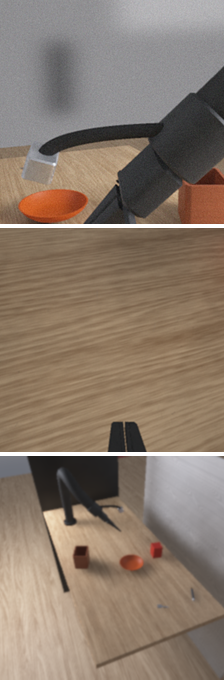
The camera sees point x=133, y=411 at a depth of 17 centimeters.
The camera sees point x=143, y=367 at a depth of 18 centimeters.
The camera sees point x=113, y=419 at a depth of 16 centimeters.
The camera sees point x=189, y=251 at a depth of 23 centimeters.
